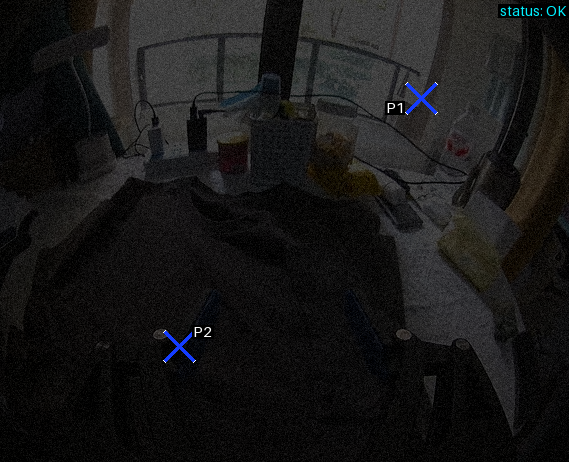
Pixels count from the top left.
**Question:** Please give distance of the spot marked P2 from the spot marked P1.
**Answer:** That's roughly 2.175 m.

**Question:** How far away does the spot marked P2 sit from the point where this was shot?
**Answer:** Around 0.067 m.

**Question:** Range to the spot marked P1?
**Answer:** It's about 1.364 m away.

